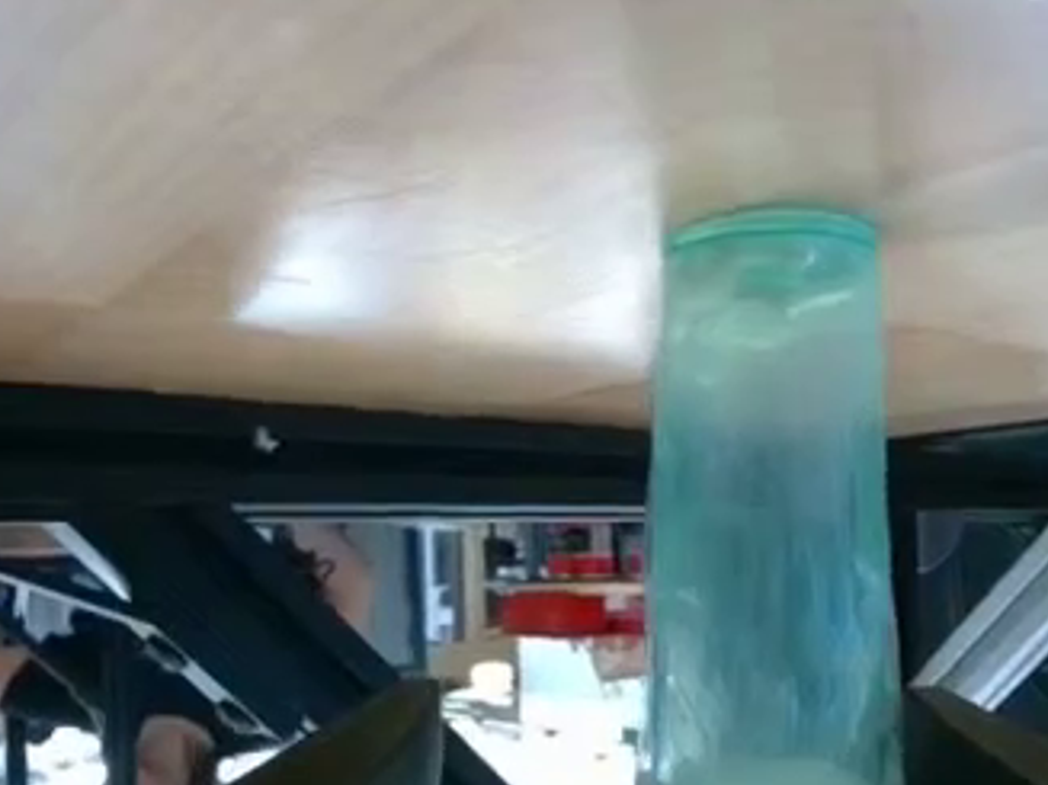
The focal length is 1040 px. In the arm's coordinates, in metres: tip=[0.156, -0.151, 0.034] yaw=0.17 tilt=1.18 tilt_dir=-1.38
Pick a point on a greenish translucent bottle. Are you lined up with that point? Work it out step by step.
Greenish translucent bottle: at (767, 552)
Spot straight below the gripper: (671, 697)
Offset right in the picture ≈ 0.009 m
Offset up in the picture ≈ 0.011 m
Picture right, in the arm's axes = (cos(yaw), sin(yaw)) = (cos(0.17), sin(0.17)) = (0.986, 0.169)
Picture up, in the arm's axes = (-sin(yaw), cos(yaw)) = (-0.169, 0.986)
Move = offset right * picture right + offset up * picture up = 0.009 * (0.986, 0.169) + 0.011 * (-0.169, 0.986) = (0.007, 0.012) m
Target = tip + move = (0.156, -0.151) + (0.007, 0.012) = (0.163, -0.139) m
Distance to move = sqrt(0.007^2 + 0.012^2) = 0.014 m
Lined up (within 0.02 m)? 0.014 < 0.02, so yes
